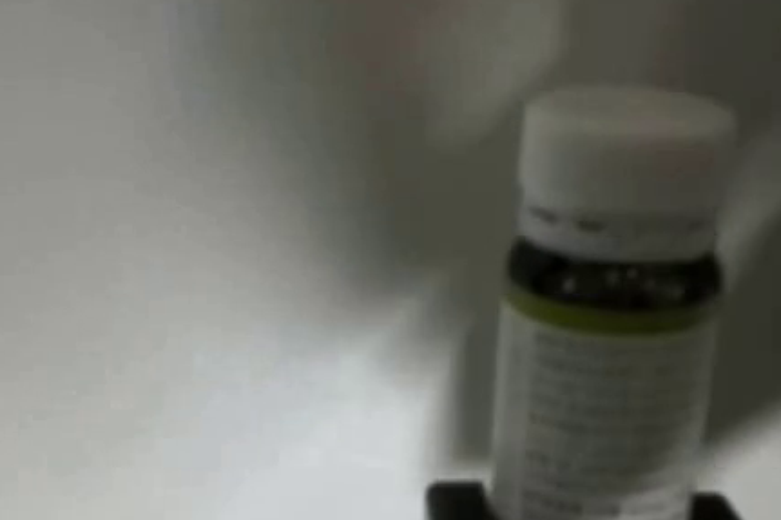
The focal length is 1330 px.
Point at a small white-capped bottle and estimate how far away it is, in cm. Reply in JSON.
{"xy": [604, 404], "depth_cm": 14.4}
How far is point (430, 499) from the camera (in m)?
0.162
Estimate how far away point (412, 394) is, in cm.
18.9
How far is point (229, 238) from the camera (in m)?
0.180
